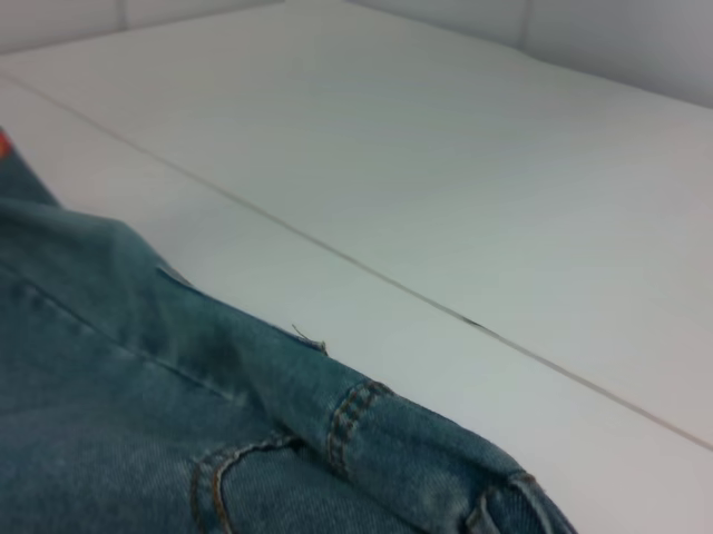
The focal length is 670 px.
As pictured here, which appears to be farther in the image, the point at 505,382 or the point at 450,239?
the point at 450,239

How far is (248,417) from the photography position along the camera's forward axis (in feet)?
1.181

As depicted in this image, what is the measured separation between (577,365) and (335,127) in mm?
402

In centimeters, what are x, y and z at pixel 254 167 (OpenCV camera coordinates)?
(-10.2, -9.5, 63.0)

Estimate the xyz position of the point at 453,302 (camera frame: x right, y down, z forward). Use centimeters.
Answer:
(6.3, 2.4, 47.5)

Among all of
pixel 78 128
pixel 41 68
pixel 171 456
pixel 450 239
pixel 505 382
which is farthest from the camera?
pixel 41 68

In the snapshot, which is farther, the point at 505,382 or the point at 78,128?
the point at 78,128

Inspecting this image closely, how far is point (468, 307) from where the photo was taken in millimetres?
471

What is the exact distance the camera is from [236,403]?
36.8 cm

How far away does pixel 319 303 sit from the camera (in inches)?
18.24

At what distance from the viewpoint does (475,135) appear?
732 millimetres

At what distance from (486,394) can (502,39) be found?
2.465ft

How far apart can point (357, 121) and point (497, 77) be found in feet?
0.866

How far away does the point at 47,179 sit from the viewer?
581 mm

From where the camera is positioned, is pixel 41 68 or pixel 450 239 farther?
pixel 41 68

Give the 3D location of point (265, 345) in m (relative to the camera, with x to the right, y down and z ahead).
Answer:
(-0.054, 0.042, 0.369)

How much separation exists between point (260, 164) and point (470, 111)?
283 millimetres

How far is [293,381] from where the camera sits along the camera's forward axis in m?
0.350

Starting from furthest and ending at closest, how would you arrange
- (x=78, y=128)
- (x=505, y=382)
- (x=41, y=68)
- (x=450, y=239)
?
(x=41, y=68) → (x=78, y=128) → (x=450, y=239) → (x=505, y=382)

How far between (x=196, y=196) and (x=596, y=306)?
0.334 meters

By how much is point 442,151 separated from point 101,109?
360 millimetres

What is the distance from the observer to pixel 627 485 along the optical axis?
35.3 centimetres

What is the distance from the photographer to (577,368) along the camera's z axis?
0.426 meters
